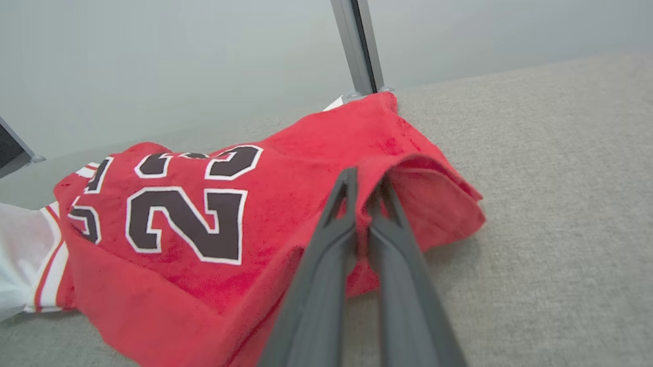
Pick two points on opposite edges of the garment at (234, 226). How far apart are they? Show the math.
Real size: about 24.2 cm
Endpoints: (90, 320), (402, 119)
Size in the image = sqrt((402 - 90)^2 + (320 - 119)^2) = 371 px
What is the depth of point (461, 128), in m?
0.27
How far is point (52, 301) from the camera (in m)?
0.19
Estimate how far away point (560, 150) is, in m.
0.22
